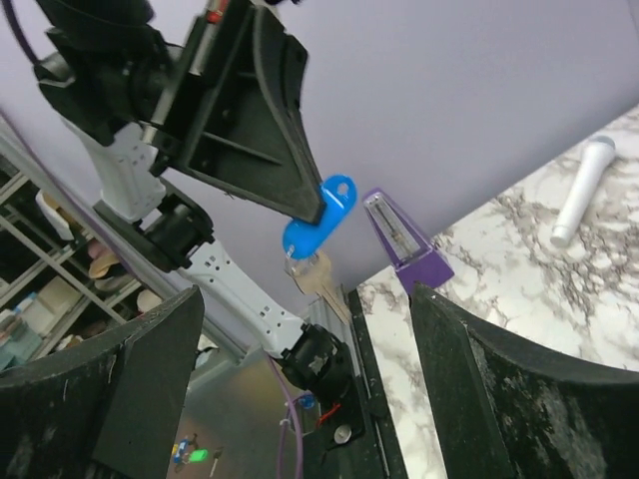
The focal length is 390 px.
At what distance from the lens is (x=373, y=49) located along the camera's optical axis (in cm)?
69.7

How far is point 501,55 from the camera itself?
0.718 metres

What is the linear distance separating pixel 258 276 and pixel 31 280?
2150mm

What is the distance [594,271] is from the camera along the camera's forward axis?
0.531 metres

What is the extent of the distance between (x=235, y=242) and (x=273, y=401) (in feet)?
1.091

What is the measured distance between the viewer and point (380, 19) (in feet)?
2.223

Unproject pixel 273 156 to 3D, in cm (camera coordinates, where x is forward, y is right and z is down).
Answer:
(20.4, -2.5, -4.4)

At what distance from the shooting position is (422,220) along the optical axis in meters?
0.854

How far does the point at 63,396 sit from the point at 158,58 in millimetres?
236

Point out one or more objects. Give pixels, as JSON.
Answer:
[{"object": "keyring", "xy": [324, 222]}, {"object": "key", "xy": [321, 280]}]

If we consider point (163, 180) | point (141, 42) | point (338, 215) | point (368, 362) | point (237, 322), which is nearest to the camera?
point (338, 215)

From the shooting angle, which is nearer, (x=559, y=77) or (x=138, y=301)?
(x=559, y=77)

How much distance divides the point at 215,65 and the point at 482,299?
548 mm

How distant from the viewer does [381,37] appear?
0.690 meters

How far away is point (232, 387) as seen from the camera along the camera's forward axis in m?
0.876

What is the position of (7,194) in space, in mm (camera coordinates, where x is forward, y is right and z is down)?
(2124, -1726, -261)

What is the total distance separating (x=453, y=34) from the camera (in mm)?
697

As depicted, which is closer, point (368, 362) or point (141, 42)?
point (141, 42)
